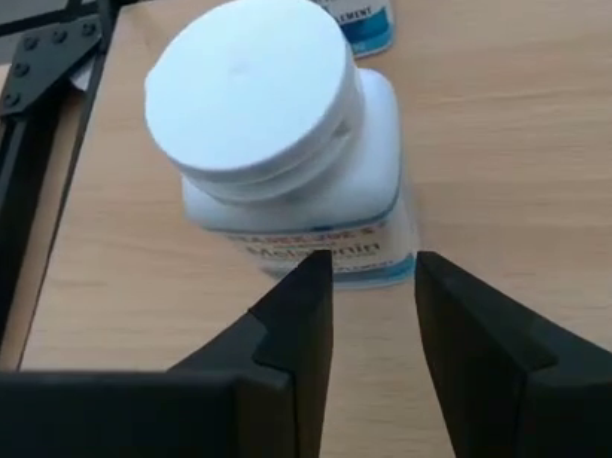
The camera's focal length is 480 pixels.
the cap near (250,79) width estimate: 3.7 centimetres
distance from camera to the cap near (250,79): 8.3 centimetres
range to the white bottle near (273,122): 7.9 centimetres
